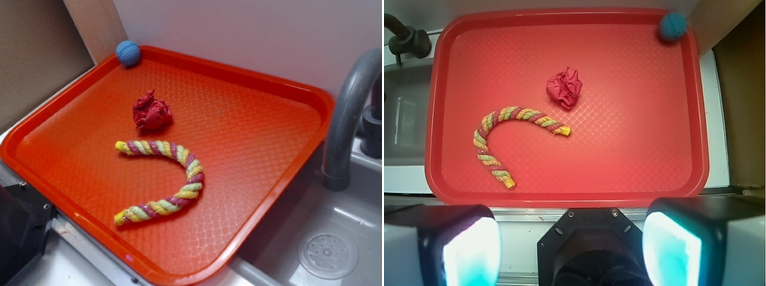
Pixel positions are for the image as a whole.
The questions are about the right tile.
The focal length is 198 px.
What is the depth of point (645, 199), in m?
0.27
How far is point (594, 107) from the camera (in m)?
0.29
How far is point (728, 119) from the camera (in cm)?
28.7
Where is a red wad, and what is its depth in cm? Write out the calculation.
Pixel: (564, 88)
Opposite edges: (555, 100), (576, 69)
Apparent size = sqrt((576 - 555)^2 + (100 - 69)^2) = 37 px
Real size ≈ 4.9 cm
Distance from the camera = focal length * real size / apparent size = 198 * 4.9 / 37 = 26.2 cm
